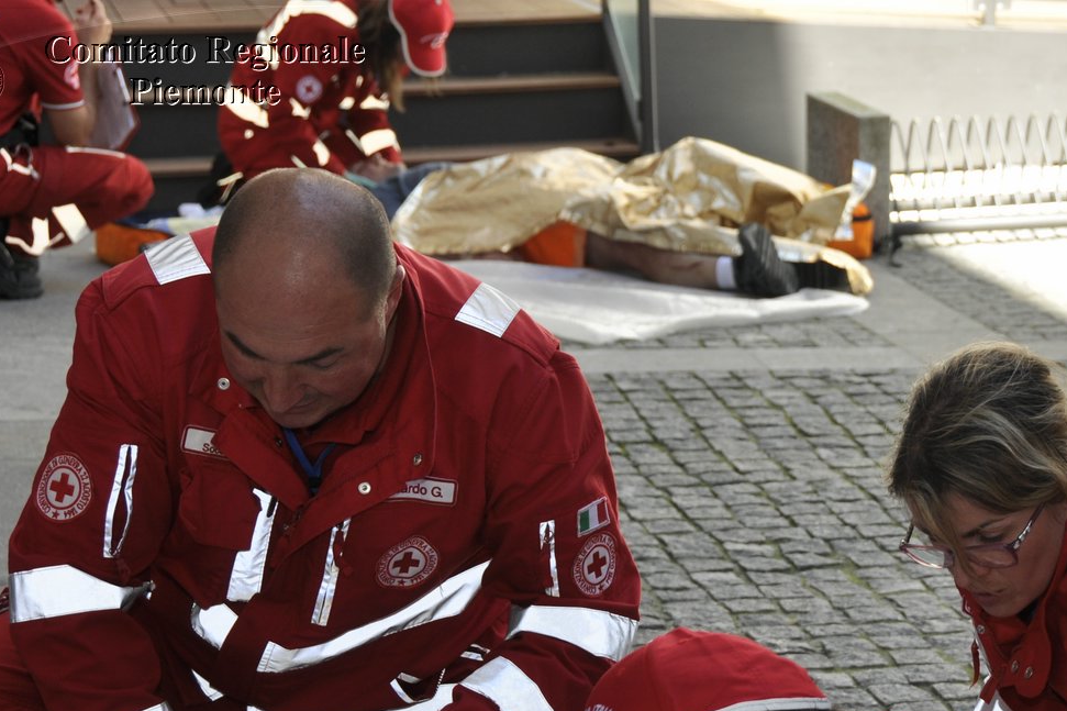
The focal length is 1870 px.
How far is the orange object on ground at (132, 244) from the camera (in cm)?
831.2
